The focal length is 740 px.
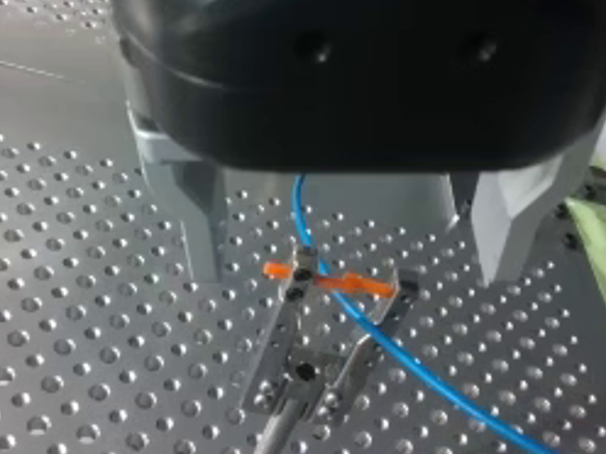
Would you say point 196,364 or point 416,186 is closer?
point 196,364

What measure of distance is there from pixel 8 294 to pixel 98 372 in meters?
0.059

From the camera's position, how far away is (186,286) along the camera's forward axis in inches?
14.96

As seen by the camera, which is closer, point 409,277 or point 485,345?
point 409,277

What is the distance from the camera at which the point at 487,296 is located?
434 mm

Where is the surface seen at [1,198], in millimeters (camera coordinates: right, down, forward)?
(-156, -15, 384)

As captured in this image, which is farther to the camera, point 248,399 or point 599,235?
point 599,235

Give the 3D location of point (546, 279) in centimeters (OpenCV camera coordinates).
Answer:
(15.0, 3.2, 46.0)

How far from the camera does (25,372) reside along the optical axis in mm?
319

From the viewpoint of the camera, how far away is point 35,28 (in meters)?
0.499

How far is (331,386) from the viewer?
0.686 ft

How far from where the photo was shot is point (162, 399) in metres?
0.328

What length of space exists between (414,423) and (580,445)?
0.294ft

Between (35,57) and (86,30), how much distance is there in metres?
0.051

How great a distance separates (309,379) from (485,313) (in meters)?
0.236

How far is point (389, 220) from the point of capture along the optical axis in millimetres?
458

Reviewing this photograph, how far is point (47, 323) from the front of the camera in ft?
1.119
